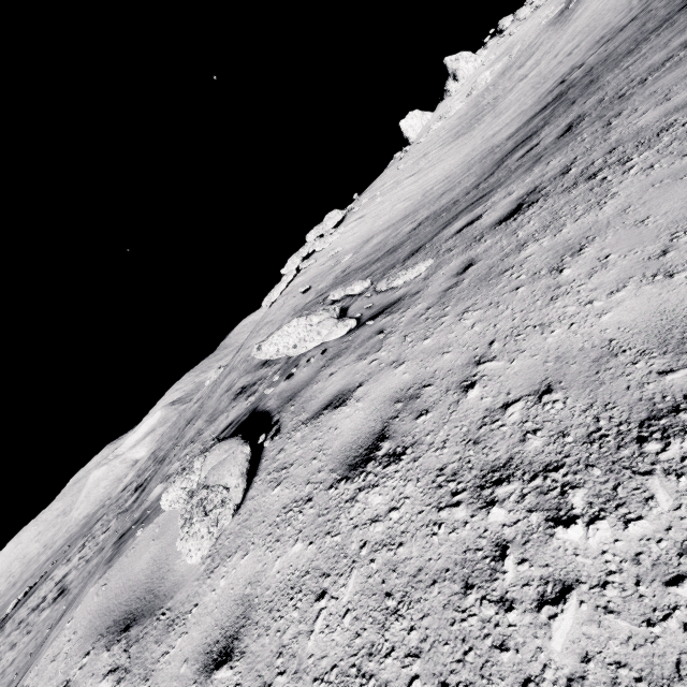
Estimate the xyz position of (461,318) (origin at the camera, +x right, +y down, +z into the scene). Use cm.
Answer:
(110, -24, 322)

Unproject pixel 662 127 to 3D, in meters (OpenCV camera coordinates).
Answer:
(3.54, -2.40, 3.80)

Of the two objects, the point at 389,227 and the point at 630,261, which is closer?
the point at 630,261

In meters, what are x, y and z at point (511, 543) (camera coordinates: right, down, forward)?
(0.70, 0.83, 1.43)

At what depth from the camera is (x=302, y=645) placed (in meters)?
1.66

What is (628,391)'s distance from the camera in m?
1.62

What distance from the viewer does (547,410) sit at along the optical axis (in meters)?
1.82

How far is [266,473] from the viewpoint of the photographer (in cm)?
320

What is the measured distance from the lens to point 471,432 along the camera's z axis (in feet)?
6.68

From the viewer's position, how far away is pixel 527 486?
61.9 inches

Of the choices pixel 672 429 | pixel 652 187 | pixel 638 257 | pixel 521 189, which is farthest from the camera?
pixel 521 189

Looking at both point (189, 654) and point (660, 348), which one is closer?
point (660, 348)

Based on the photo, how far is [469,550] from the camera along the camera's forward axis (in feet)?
4.97

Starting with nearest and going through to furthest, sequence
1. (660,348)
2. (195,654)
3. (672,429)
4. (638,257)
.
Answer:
(672,429) < (660,348) < (195,654) < (638,257)

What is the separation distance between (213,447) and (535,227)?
4.32 meters

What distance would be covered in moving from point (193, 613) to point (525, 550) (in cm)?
222

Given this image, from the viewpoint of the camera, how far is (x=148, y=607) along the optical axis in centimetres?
272

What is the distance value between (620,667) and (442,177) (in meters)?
17.4

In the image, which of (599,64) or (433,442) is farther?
(599,64)

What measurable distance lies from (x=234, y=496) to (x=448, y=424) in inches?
77.4

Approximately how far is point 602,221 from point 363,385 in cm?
256

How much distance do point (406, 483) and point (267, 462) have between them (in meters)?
1.78

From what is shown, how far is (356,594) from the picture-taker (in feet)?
5.53
